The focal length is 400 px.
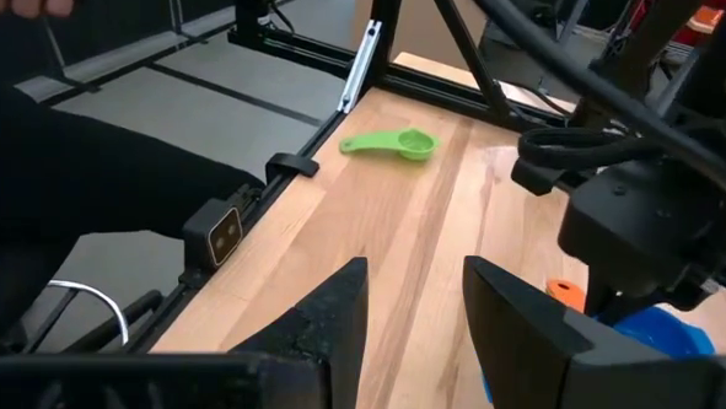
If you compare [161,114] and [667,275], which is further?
[161,114]

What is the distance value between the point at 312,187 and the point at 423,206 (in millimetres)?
133

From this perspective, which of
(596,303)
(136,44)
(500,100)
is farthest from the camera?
(136,44)

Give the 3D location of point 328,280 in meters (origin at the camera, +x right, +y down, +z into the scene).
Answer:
(-0.008, 0.017, 0.088)

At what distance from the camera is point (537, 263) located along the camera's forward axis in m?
0.43

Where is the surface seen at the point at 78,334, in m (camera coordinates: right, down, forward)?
(-0.732, 0.335, 1.035)

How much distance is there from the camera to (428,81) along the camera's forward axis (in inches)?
26.76

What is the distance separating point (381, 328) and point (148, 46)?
8.411 ft

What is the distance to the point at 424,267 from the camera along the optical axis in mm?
406

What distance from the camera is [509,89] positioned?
2.370 ft

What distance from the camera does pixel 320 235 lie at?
1.371 ft

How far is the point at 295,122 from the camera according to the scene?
1.98 metres

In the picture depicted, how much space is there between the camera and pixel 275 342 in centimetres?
6.1

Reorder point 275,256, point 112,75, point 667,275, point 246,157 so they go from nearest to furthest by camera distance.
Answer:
point 667,275
point 275,256
point 246,157
point 112,75

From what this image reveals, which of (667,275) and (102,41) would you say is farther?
(102,41)

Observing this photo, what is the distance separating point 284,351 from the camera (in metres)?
0.06

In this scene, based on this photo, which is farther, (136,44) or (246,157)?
(136,44)

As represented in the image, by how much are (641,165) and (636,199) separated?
2.2 centimetres

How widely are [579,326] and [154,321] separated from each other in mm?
338

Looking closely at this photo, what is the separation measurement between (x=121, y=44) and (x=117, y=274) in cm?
157.4

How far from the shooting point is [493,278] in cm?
8.8

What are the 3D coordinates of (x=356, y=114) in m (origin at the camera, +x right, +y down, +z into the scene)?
(-0.009, -0.137, 0.609)

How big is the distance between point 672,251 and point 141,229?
0.68 metres
